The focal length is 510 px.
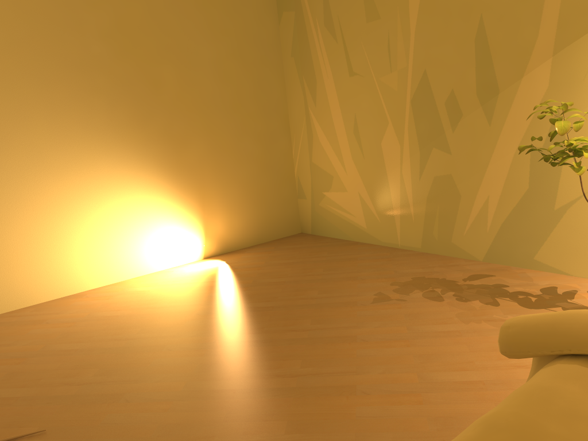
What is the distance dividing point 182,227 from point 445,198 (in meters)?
1.72

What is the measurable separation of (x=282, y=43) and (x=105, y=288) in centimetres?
216

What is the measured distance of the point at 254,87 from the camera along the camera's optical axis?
12.2 ft

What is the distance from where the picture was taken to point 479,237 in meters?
2.80

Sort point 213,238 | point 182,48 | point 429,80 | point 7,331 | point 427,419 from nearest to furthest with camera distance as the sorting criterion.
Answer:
1. point 427,419
2. point 7,331
3. point 429,80
4. point 182,48
5. point 213,238

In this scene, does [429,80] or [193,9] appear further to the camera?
[193,9]

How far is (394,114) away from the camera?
310cm

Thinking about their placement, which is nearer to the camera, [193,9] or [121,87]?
[121,87]

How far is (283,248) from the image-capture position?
3613 millimetres

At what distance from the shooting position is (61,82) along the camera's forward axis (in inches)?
115

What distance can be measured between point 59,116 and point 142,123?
0.49 meters

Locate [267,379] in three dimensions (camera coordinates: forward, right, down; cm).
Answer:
(176, -9, 55)

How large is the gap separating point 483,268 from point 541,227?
14.1 inches

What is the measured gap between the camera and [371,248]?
11.0ft

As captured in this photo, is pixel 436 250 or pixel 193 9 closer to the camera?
pixel 436 250

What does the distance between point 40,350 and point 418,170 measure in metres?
2.20

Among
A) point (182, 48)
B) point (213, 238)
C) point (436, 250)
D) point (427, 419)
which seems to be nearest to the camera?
point (427, 419)

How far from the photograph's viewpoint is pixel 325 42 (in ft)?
11.3

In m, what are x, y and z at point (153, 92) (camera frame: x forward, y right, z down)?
(3.26, -0.90, -0.82)

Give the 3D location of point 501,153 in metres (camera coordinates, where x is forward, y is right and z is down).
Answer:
(2.60, 1.06, -0.34)

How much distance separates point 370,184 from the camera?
3380mm

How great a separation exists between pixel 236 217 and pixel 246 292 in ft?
3.52

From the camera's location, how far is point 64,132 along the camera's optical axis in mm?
2955
